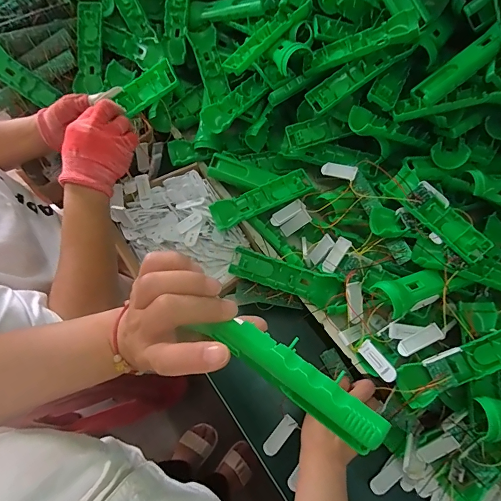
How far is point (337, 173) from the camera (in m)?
0.583
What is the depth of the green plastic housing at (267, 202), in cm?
59.6
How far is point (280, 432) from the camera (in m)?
0.535
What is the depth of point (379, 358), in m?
0.485
